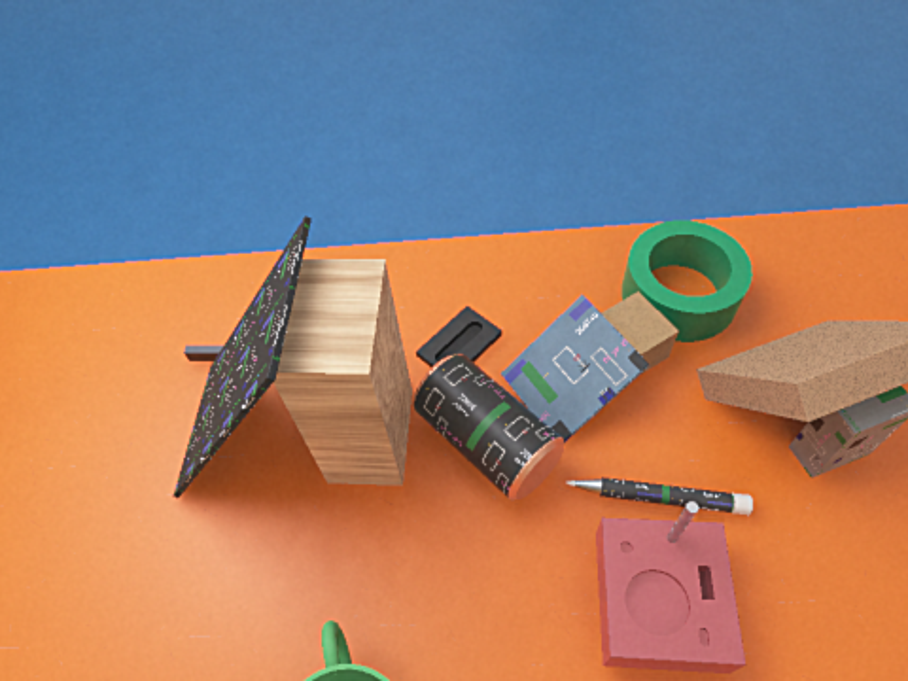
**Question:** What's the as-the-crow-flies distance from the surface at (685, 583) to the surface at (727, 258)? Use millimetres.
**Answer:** 312 mm.

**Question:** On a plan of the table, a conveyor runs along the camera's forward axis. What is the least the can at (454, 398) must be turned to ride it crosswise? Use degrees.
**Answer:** 46°.

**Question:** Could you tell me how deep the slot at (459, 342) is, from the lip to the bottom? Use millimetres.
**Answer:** 8 mm.

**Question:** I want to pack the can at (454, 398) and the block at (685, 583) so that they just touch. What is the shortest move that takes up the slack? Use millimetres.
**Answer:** 60 mm.

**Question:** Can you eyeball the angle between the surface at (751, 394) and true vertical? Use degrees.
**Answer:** 0°.

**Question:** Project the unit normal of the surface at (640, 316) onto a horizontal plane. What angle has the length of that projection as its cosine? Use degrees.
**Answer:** 90°.

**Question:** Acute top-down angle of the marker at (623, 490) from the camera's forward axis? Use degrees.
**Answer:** 77°.

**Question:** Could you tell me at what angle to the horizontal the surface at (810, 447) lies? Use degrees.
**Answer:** 90°.

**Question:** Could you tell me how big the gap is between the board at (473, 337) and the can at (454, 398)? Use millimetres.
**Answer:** 5 mm.

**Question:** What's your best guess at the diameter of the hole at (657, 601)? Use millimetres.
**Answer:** 45 mm.

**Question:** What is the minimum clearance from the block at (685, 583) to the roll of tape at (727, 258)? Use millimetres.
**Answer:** 190 mm.

